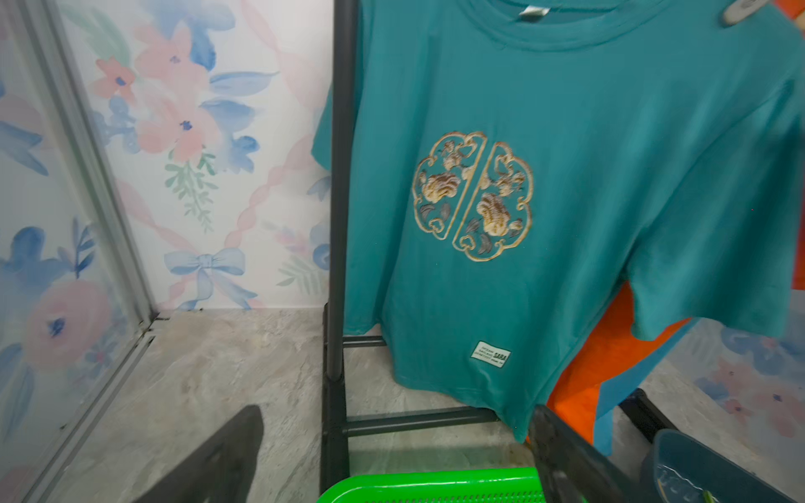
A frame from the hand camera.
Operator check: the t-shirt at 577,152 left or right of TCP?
Hmm, right.

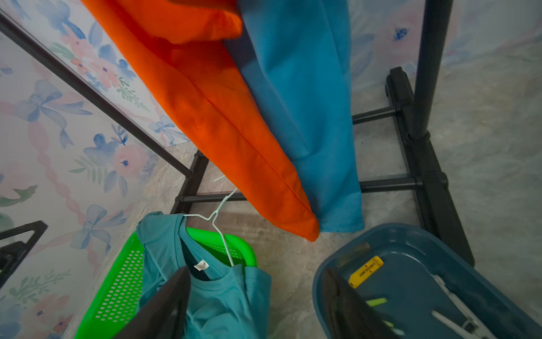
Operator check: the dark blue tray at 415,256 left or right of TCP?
Hmm, right.

